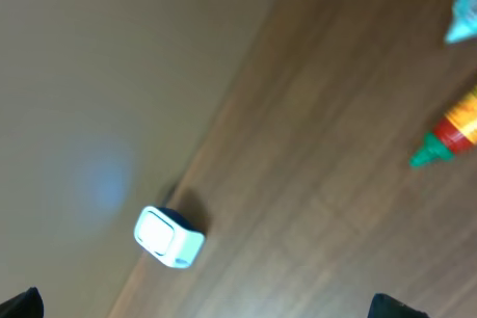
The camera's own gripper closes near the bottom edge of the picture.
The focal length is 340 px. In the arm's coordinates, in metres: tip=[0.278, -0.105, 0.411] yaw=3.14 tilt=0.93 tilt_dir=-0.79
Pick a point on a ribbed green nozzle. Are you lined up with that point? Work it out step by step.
Ribbed green nozzle: at (434, 151)
Where the gripper would land if lowered vertically: (451, 263)
Gap right in the picture ~ 0.002 m
Gap up in the picture ~ 0.132 m
Picture right, in the arm's axes = (cos(yaw), sin(yaw)) = (cos(3.14), sin(3.14)) = (-1.000, 0.002)
Picture up, in the arm's axes = (-sin(yaw), cos(yaw)) = (-0.002, -1.000)
Move = gap right * picture right + gap up * picture up = 0.002 * (-1.000, 0.002) + 0.132 * (-0.002, -1.000) = (-0.002, -0.132) m
Goal = tip + move = (0.278, -0.105) + (-0.002, -0.132) = (0.276, -0.237) m
Length of the move = sqrt((-0.002)**2 + (-0.132)**2) = 0.132 m
Lined up (within 0.02 m)? 0.132 >= 0.02, so no
